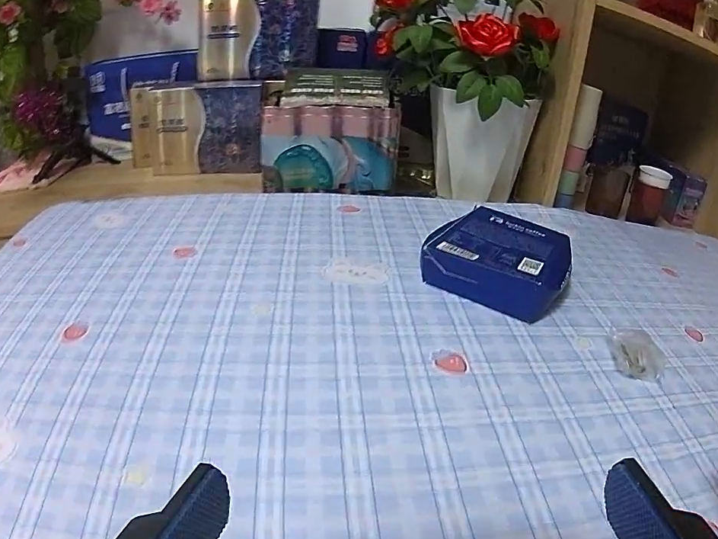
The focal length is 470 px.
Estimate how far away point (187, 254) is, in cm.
45.5
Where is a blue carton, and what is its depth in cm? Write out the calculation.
Pixel: (497, 264)
Opposite edges: (428, 235), (566, 286)
Apparent span = √((566 - 428)² + (286 - 235)²) = 147 px
Actual span ≈ 14.4 cm
Depth = focal length · actual span / apparent span = 470 · 14.4 / 147 = 46.0 cm
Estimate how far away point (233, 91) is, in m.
0.681
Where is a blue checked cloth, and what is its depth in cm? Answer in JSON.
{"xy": [265, 373], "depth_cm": 32.8}
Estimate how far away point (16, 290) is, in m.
0.364
